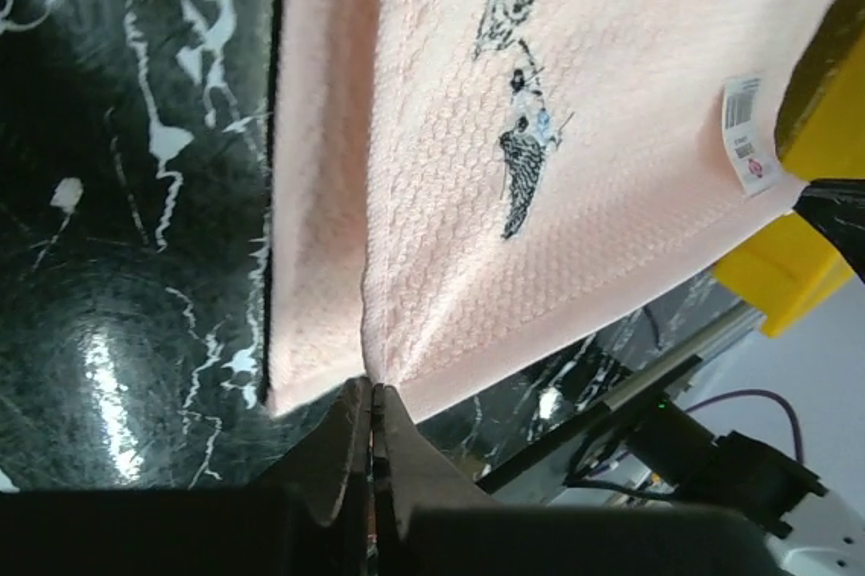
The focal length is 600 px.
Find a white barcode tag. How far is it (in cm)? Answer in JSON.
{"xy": [759, 169], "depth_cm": 26.2}
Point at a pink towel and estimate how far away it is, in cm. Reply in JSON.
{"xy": [505, 117], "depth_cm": 16.6}
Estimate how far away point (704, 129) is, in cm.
24.9
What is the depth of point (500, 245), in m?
0.20
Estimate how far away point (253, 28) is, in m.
0.11
